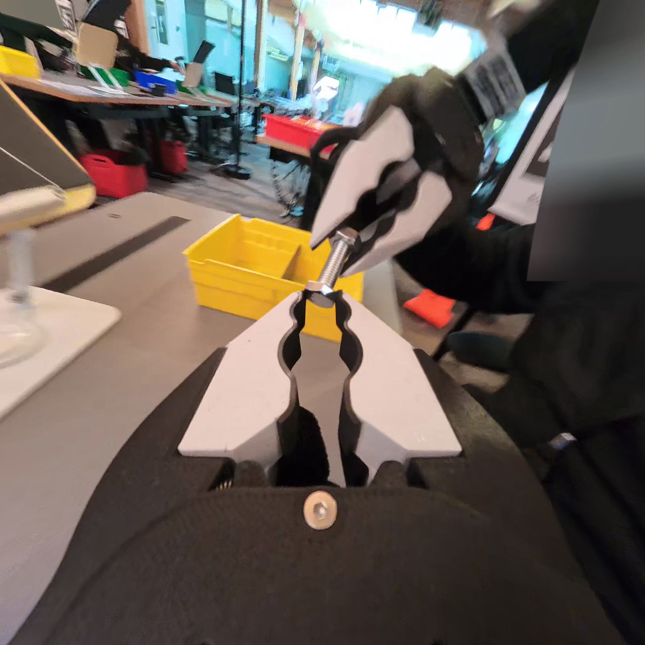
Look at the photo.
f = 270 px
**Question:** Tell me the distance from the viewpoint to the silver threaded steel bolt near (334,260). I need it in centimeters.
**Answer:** Close to 14.4 cm.

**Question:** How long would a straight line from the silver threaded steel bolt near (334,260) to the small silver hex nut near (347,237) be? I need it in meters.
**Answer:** roughly 0.014 m

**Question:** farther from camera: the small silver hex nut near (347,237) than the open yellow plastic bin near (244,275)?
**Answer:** nope

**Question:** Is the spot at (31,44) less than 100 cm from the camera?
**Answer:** nope

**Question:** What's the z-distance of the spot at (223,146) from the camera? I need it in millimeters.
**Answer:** Somewhere near 4343 mm.

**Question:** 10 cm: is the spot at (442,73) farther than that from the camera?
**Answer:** yep

